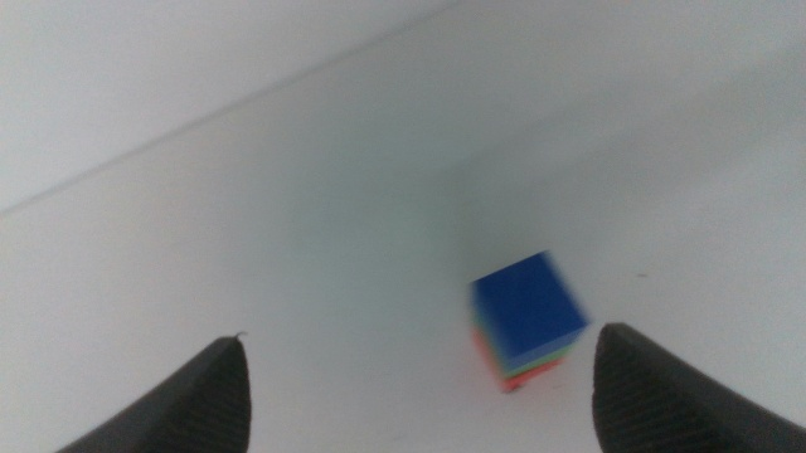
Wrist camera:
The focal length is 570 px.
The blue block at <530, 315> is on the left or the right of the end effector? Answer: Right
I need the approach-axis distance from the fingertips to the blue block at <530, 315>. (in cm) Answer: 18.3 cm
